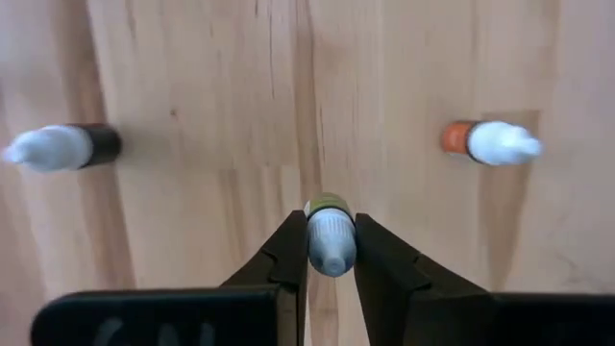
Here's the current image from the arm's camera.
What's the spatial distance between the white cap located at (330, 224) and the small bottle located at (496, 143), in cm? No need to be exact. Tell me briefly.
approx 8 centimeters
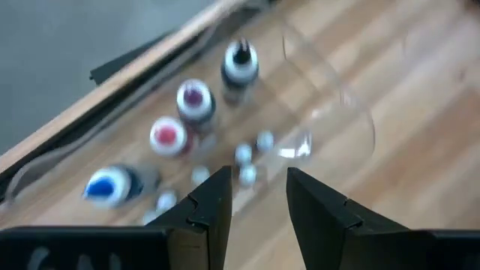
What's the spatial distance between the tiny white-capped bottle located at (121, 182) and the white cap located at (169, 134), in cm? No need to be exact. Tell me briefly.
approx 5 centimeters
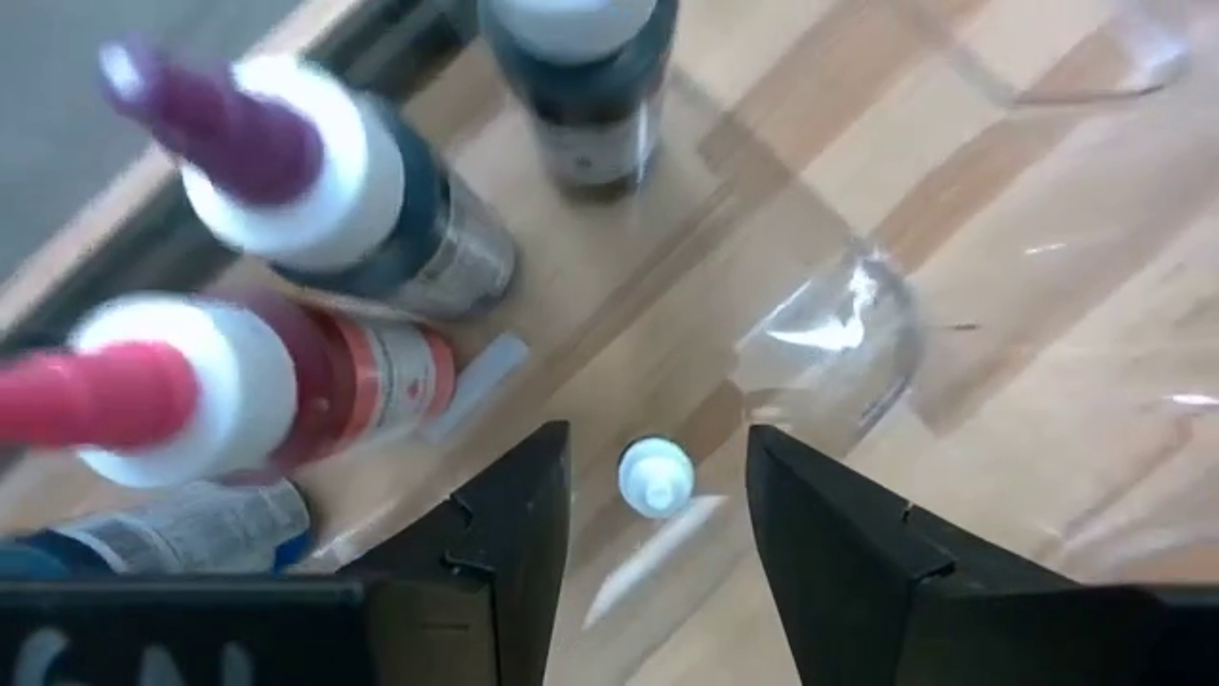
What's the spatial distance between the white cap located at (654, 467) and the small bottle located at (324, 191), in cm? No need to be exact. Tell me briefly.
approx 9 centimeters
